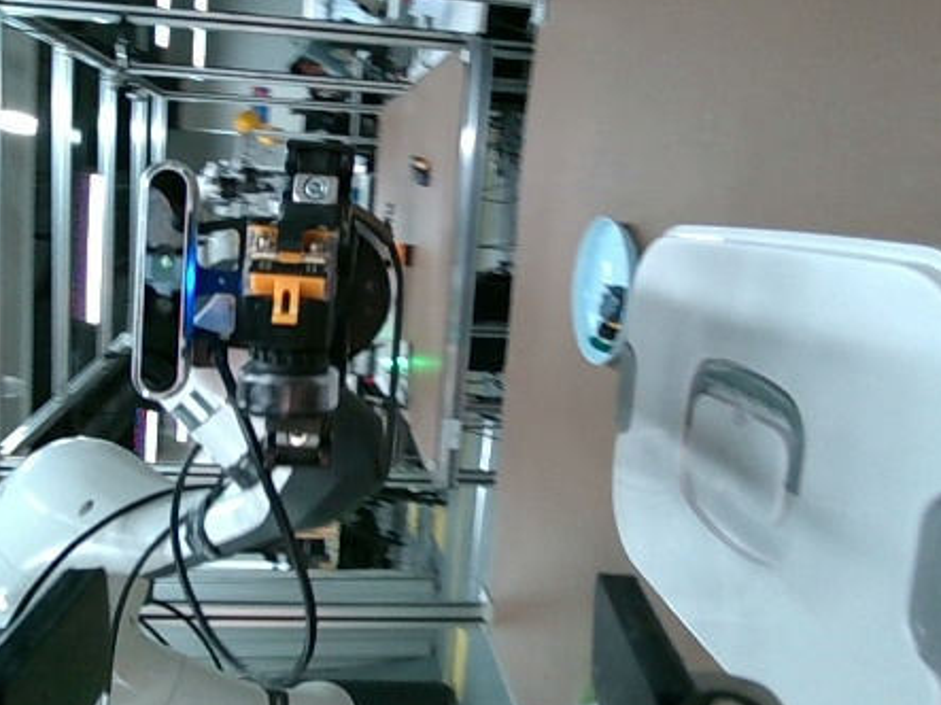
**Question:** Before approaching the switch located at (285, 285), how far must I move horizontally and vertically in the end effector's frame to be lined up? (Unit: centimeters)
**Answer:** left: 4.3 and up: 4.0

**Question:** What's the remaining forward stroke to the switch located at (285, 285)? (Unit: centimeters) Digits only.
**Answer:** 20.2

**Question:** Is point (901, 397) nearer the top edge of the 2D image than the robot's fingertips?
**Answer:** yes

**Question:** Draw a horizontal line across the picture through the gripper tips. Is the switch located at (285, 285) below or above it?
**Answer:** above

